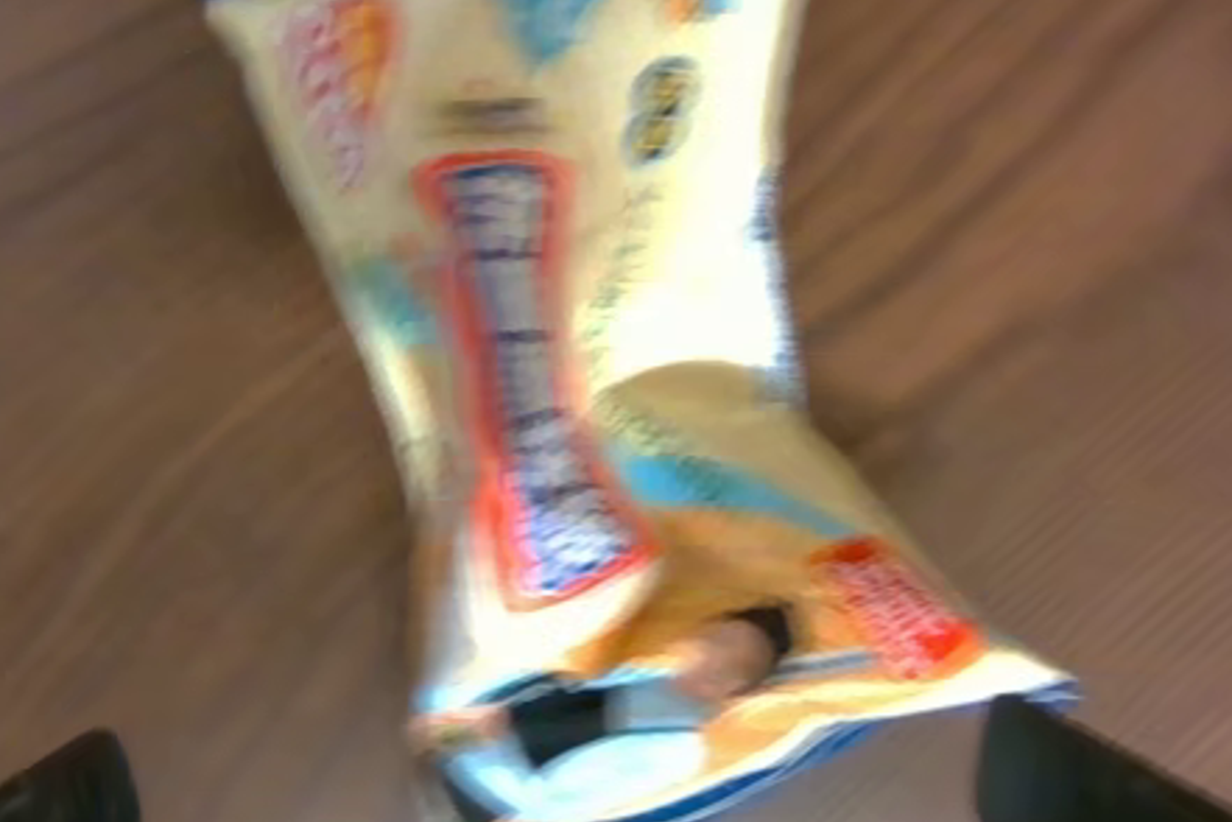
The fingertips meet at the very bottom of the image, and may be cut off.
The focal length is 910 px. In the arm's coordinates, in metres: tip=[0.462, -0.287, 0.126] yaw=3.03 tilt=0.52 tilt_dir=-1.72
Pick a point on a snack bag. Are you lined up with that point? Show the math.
Snack bag: pixel (688, 619)
Spot straight below the gripper: (525, 691)
Offset right in the image ≈ 0.029 m
Offset up in the image ≈ 0.013 m
Image right, in the arm's axes = (cos(yaw), sin(yaw)) = (cos(3.03), sin(3.03)) = (-0.994, 0.111)
Image up, in the arm's axes = (-sin(yaw), cos(yaw)) = (-0.111, -0.994)
Move = offset right * image right + offset up * image up = 0.029 * (-0.994, 0.111) + 0.013 * (-0.111, -0.994) = (-0.030, -0.010) m
New position = tip + move = (0.462, -0.287) + (-0.030, -0.010) = (0.432, -0.297) m
Distance to move = sqrt((-0.030)^2 + (-0.010)^2) = 0.032 m
Lined up (within 0.02 m)? 0.032 >= 0.02, so no
